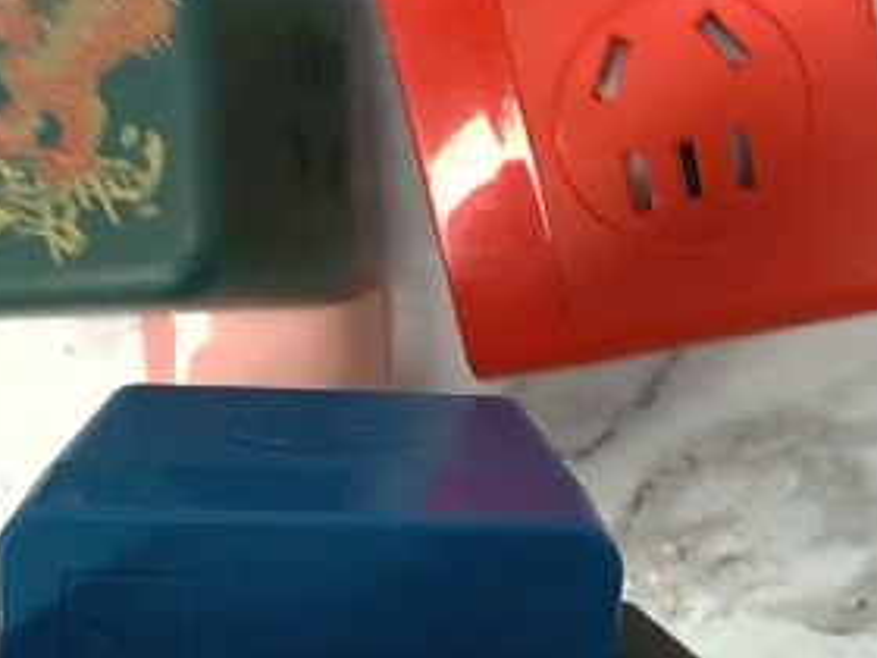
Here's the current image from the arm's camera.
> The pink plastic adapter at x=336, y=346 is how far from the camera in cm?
21.2 centimetres.
